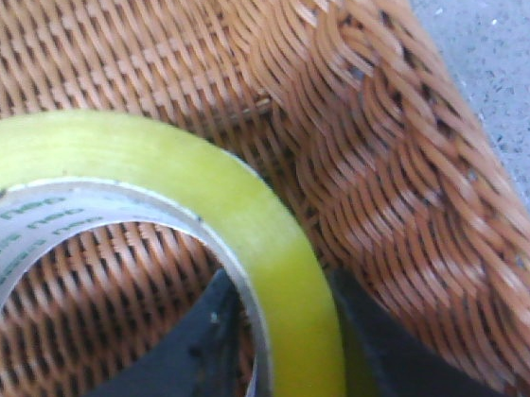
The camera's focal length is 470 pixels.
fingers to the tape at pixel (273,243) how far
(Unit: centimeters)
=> 3
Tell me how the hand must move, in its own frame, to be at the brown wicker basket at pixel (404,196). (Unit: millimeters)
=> 35 right, 26 up and 24 forward
